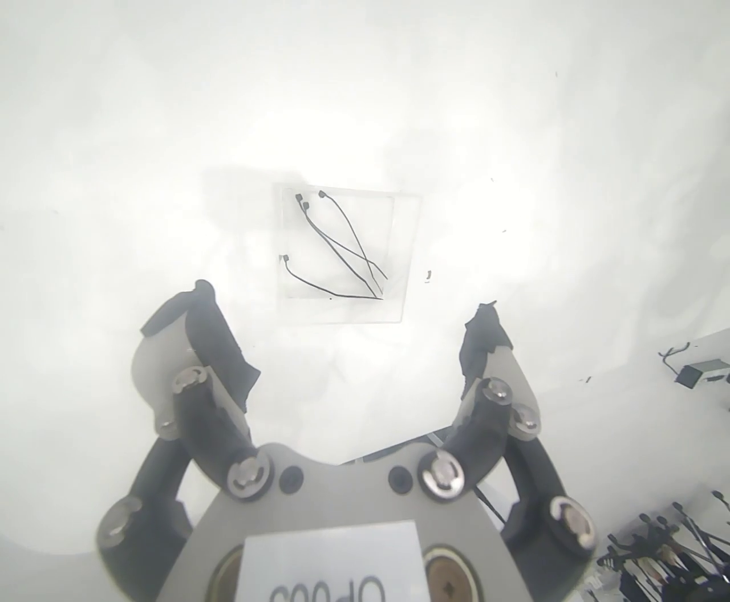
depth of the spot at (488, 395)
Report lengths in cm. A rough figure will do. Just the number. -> 8
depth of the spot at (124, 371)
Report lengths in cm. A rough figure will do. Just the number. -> 21
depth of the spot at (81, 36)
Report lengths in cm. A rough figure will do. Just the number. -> 14
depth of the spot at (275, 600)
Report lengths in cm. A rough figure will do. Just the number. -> 4
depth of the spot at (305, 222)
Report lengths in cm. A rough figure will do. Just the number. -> 19
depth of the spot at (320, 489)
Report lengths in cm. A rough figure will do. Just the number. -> 6
